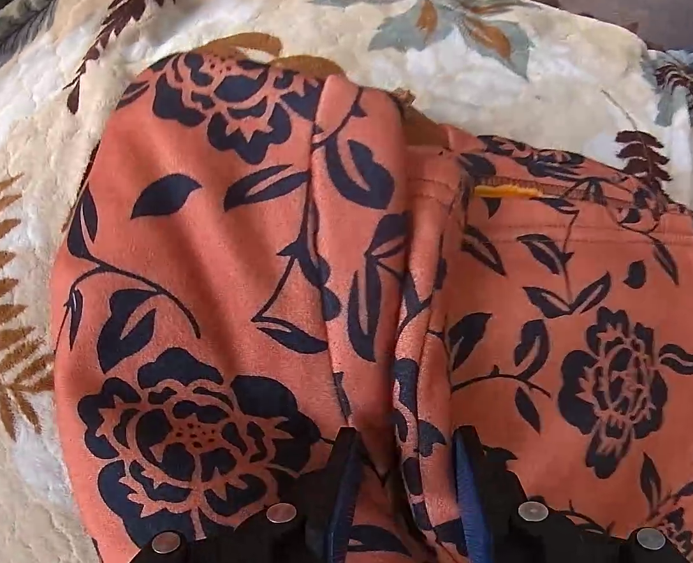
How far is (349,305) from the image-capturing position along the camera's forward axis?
0.396 ft

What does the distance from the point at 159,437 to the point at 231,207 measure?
8.0 centimetres

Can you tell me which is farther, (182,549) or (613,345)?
(613,345)

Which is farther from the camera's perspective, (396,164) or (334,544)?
(396,164)

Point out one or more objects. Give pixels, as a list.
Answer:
- cream leaf-print blanket (20, 143)

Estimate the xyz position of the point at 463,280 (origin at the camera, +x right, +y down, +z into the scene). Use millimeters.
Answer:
(47, -1, 154)

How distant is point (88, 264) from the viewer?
0.12 metres

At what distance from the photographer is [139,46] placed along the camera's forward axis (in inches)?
8.02

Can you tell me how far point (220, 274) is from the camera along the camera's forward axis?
0.13 meters

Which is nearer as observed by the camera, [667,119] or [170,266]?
[170,266]

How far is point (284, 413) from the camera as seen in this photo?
12.2 cm

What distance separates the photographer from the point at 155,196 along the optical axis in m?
0.13

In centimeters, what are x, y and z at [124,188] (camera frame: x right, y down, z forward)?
(-8.6, -3.8, 13.2)

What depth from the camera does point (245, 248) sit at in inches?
5.13

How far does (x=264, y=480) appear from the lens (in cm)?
10.8

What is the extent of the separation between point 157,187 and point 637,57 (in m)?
0.42

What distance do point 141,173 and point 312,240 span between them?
0.245 ft
